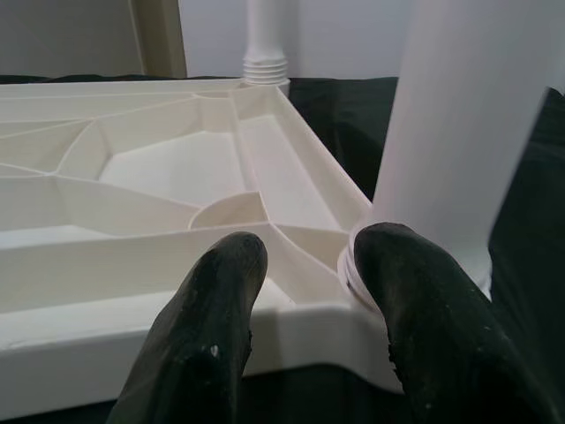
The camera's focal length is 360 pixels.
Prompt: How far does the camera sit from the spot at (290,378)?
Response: 0.124 m

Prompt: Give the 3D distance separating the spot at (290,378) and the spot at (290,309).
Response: 0.029 m

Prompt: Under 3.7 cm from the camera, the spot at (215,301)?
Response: no

